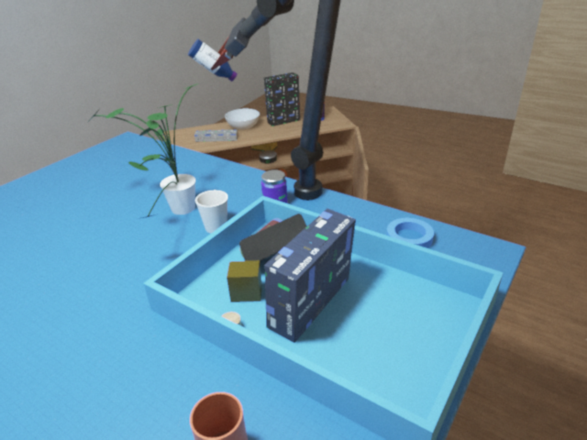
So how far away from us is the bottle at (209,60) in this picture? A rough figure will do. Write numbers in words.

one thousand three hundred eleven millimetres

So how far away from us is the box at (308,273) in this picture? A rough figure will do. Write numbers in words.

eight hundred twelve millimetres

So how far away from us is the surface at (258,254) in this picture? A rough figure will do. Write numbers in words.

one thousand twenty millimetres

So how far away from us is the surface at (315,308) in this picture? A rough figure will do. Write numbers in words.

nine hundred three millimetres

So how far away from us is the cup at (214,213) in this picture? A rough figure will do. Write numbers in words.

one thousand one hundred fifty-two millimetres

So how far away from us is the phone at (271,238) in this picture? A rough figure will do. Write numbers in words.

one thousand thirty-four millimetres

